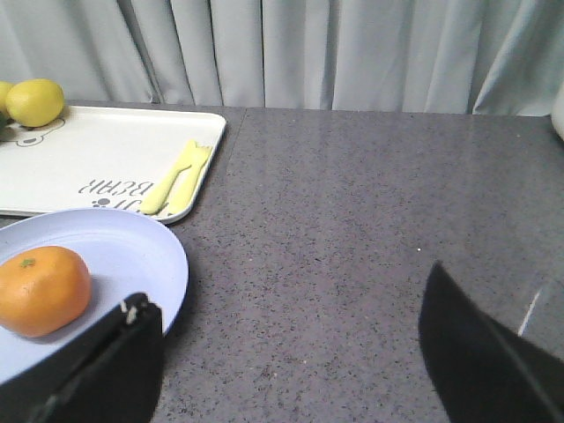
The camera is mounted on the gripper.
Which way should the plate at pixel (x=132, y=255) slide to reach the farther side edge of the photo, left or right?
=> Right.
If you cut the photo in half but wanted to keep the orange at pixel (x=46, y=282), which half would you throw away, left or right?
=> Right.
